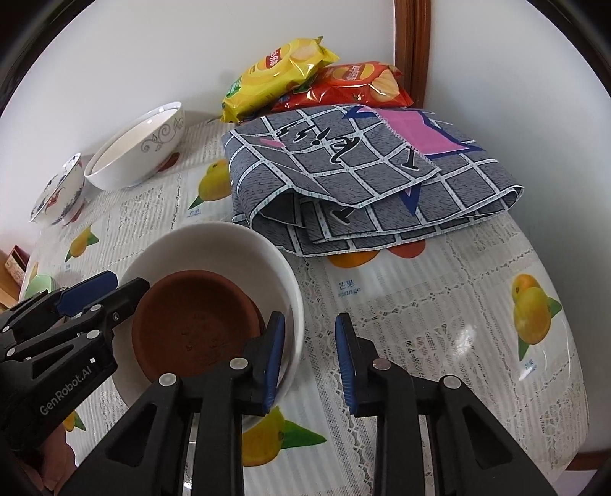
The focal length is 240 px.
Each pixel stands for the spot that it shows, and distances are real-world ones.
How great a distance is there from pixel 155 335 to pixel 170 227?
0.484 ft

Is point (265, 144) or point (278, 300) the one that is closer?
point (278, 300)

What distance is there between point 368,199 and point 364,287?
64 mm

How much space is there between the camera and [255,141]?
191mm

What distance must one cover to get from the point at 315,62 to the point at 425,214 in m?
0.230

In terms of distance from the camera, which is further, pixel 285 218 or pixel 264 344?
pixel 285 218

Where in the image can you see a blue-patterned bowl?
(57, 195)

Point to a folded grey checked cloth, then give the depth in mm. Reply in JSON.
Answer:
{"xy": [362, 172], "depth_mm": 187}

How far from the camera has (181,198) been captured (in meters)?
0.236

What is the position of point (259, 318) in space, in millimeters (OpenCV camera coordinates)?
(-26, 30, 117)

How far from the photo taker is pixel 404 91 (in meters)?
0.230

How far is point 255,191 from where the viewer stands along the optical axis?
0.130m

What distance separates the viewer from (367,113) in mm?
208

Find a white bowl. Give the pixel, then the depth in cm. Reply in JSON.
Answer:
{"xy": [213, 244], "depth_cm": 13.3}

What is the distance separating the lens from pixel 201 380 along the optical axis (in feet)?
0.225

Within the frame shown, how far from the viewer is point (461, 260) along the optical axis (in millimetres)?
166

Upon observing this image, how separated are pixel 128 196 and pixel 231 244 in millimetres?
267

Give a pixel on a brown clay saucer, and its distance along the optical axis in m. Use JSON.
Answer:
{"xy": [194, 324], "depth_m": 0.115}

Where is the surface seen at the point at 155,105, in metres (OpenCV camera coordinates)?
(-0.298, -0.297, 0.304)

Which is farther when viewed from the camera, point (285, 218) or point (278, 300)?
point (285, 218)

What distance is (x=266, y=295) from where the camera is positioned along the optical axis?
0.410ft
